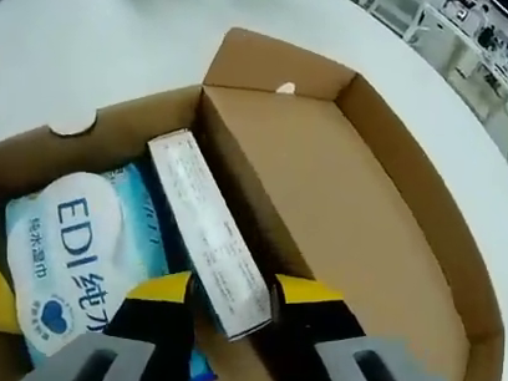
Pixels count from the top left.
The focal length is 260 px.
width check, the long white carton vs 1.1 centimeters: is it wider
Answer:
yes
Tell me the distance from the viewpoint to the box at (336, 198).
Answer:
~13.4 centimeters
